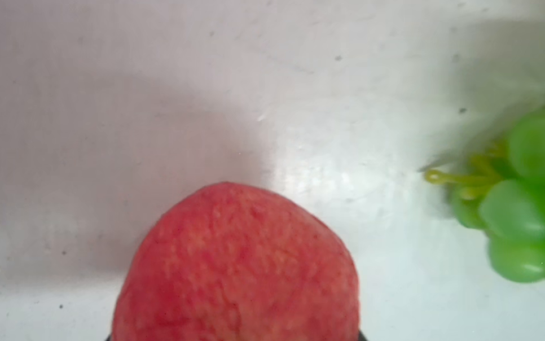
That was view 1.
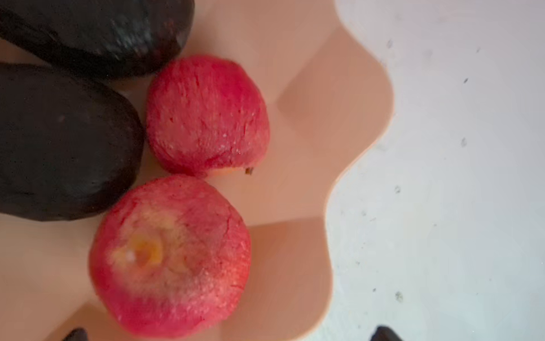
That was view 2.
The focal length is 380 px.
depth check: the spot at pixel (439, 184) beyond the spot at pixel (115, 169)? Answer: Yes.
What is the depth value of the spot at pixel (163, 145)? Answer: The distance between the lens and the spot at pixel (163, 145) is 147 millimeters.
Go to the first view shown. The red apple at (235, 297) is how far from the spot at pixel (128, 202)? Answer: The distance from the spot at pixel (128, 202) to the red apple at (235, 297) is 62 millimeters.
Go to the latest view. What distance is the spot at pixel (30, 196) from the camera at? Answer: The image puts the spot at pixel (30, 196) at a depth of 121 millimeters.
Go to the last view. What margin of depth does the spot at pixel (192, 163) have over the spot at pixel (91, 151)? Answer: Taking the spot at pixel (91, 151) as the reference, the spot at pixel (192, 163) is farther away by 21 millimeters.
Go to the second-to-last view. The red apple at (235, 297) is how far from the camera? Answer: Relative to the camera, the red apple at (235, 297) sits at a depth of 73 millimeters.
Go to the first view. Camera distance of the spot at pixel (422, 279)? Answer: Seen from the camera, the spot at pixel (422, 279) lies at a depth of 165 millimeters.
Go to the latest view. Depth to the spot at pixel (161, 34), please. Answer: The camera depth at the spot at pixel (161, 34) is 142 millimeters.
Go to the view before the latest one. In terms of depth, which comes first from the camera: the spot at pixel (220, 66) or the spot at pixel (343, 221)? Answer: From the camera's viewpoint, the closer of the spot at pixel (220, 66) and the spot at pixel (343, 221) is the spot at pixel (220, 66).
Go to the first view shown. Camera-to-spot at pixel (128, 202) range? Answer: The spot at pixel (128, 202) sits 119 millimeters from the camera.
